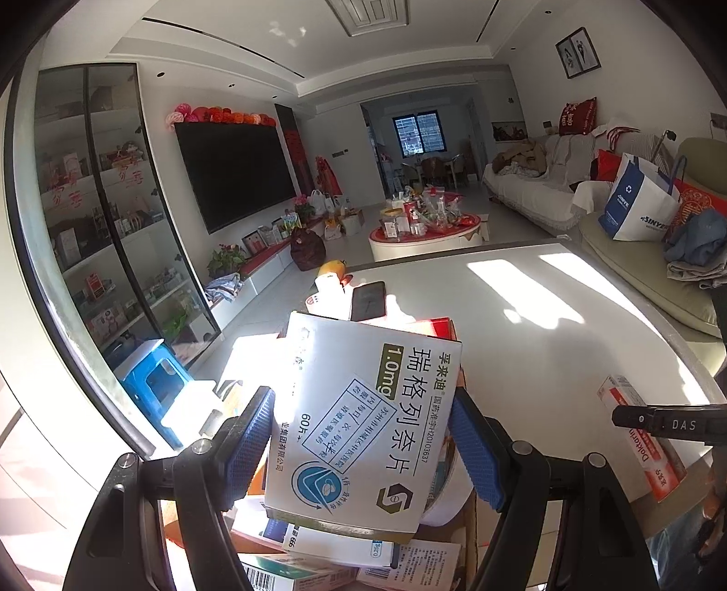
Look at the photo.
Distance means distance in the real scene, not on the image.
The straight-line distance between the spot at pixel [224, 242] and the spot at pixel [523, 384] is 2556 mm.
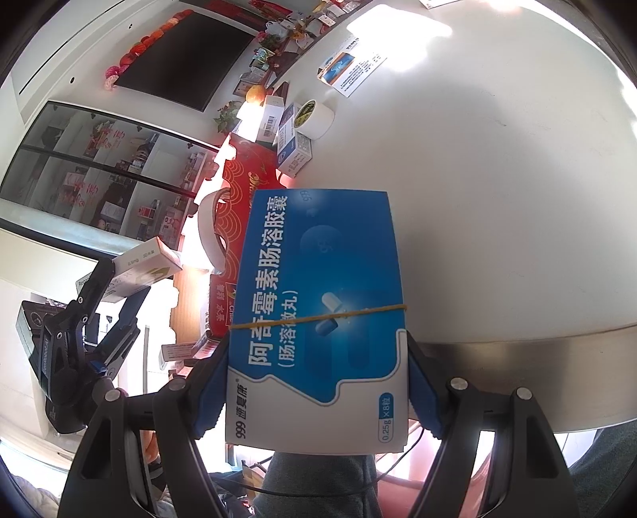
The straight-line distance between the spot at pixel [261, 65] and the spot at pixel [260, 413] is 3364 mm.
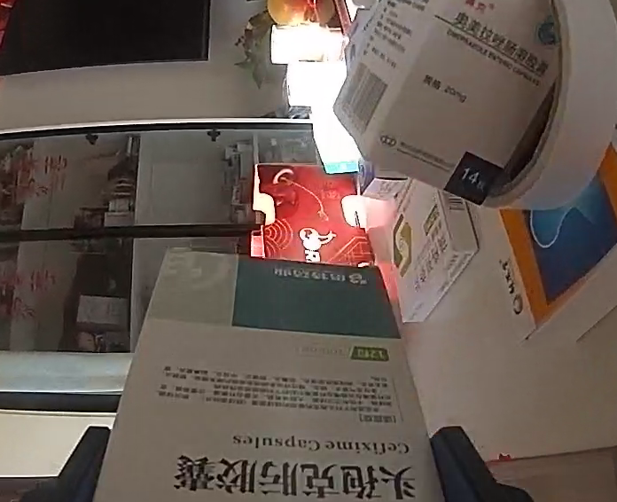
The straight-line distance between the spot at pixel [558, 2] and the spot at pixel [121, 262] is 1951 mm.
